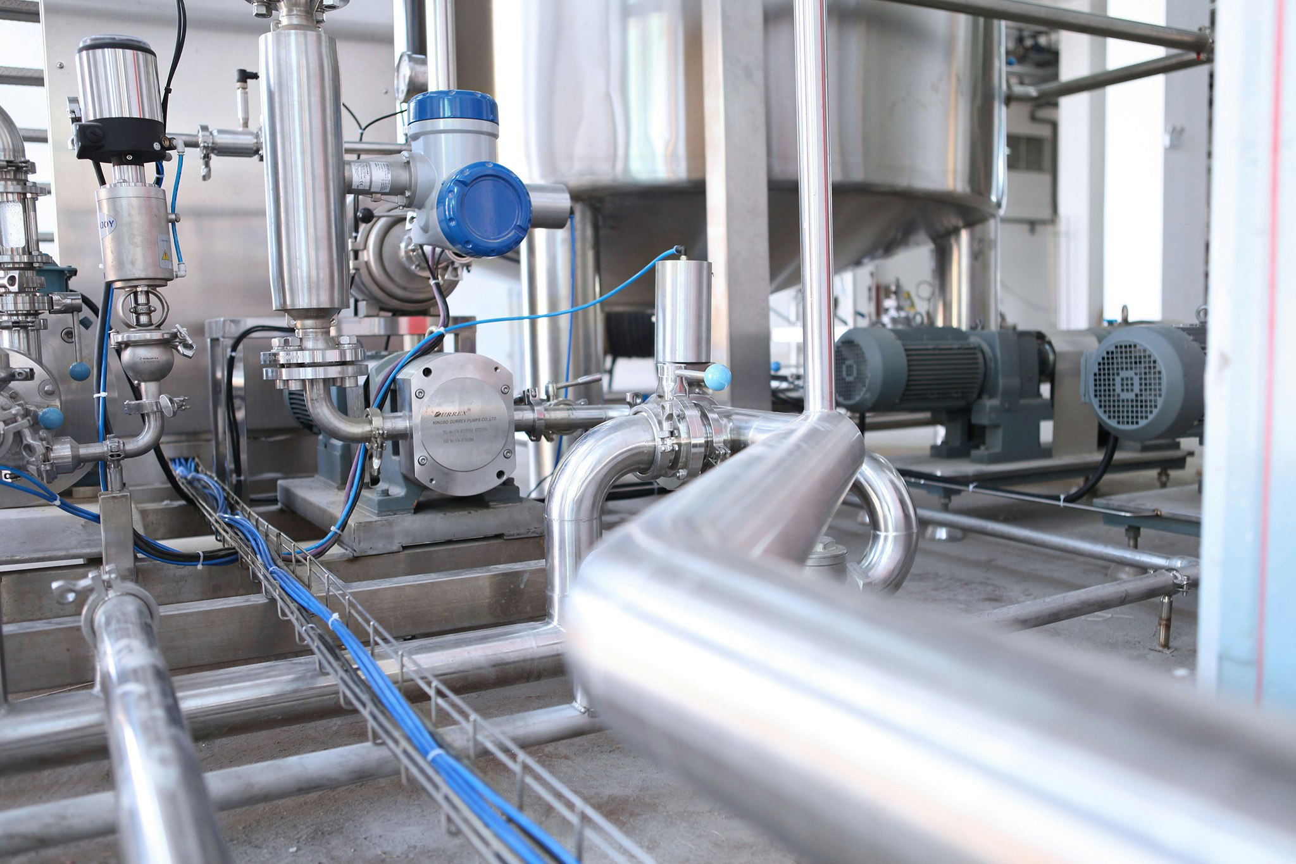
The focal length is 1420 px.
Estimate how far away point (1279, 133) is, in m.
0.960
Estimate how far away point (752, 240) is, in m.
2.555
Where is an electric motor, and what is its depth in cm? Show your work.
Position in the image: (909, 369)
Endpoints: (834, 371), (986, 367)
Span in pixels = sqrt((986 - 834)^2 + (371 - 367)^2) = 152 px
Actual span ≈ 35.7 cm
Depth = focal length * actual span / span in pixels = 1420 * 35.7 / 152 = 333.5 cm
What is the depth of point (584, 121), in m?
2.899
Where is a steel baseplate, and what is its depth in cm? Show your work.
Position in the image: (416, 521)
Endpoints: (279, 500), (543, 526)
Span in pixels = sqrt((543 - 279)^2 + (526 - 500)^2) = 265 px
Actual span ≈ 42.4 cm
Depth = focal length * actual span / span in pixels = 1420 * 42.4 / 265 = 227.2 cm
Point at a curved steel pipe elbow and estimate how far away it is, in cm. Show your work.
Position in the image: (588, 495)
Endpoints: (550, 619), (630, 414)
Span in pixels = sqrt((630 - 550)^2 + (619 - 414)^2) = 220 px
Actual span ≈ 28.8 cm
Depth = focal length * actual span / span in pixels = 1420 * 28.8 / 220 = 185.9 cm
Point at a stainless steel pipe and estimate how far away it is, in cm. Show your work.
Position in the image: (305, 170)
Endpoints: (294, 4), (312, 325)
Span in pixels = sqrt((312 - 294)^2 + (325 - 4)^2) = 322 px
Actual span ≈ 43.5 cm
Depth = focal length * actual span / span in pixels = 1420 * 43.5 / 322 = 191.8 cm
